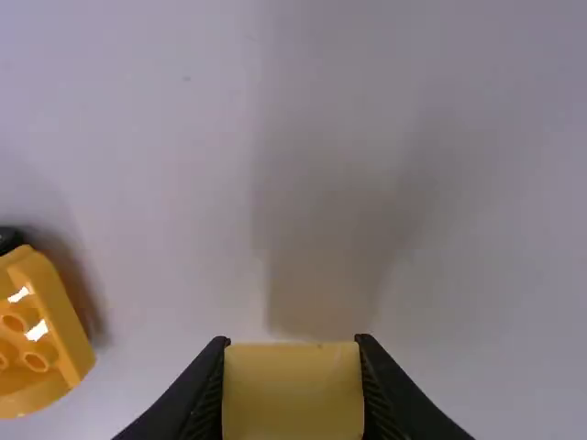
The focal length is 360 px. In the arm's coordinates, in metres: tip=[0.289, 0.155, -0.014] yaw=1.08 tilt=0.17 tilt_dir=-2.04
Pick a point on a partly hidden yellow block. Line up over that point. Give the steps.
Partly hidden yellow block: at (292, 394)
Spot straight below the gripper: (297, 356)
Offset right in the picture ≈ 0.001 m
Offset up in the picture ≈ 0.004 m
Picture right, in the arm's axes = (cos(yaw), sin(yaw)) = (cos(1.08), sin(1.08)) = (0.471, 0.882)
Picture up, in the arm's axes = (-sin(yaw), cos(yaw)) = (-0.882, 0.471)
Move = offset right * picture right + offset up * picture up = 0.001 * (0.471, 0.882) + 0.004 * (-0.882, 0.471) = (-0.003, 0.003) m
Target = tip + move = (0.289, 0.155) + (-0.003, 0.003) = (0.286, 0.158) m
Distance to move = sqrt((-0.003)^2 + 0.003^2) = 0.004 m
Lined up to begin with (within 0.02 m)? 0.004 < 0.02, so yes
